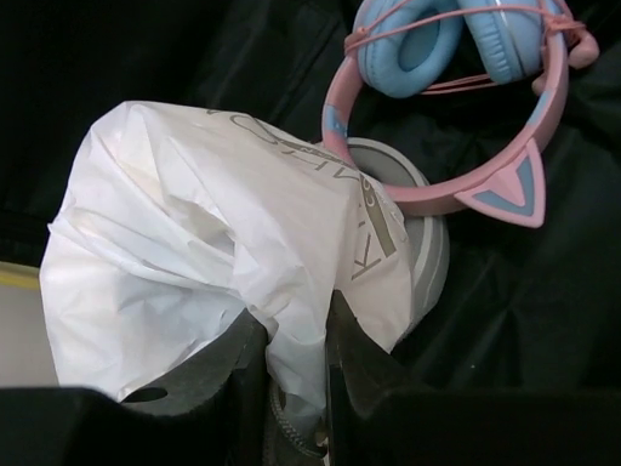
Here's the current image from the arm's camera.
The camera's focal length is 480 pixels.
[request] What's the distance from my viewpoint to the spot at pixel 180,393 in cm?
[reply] 7.3 centimeters
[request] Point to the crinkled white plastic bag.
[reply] 194,225
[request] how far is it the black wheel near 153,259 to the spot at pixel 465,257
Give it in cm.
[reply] Not in this picture
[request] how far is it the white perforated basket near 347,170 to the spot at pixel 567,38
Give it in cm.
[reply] White perforated basket not found
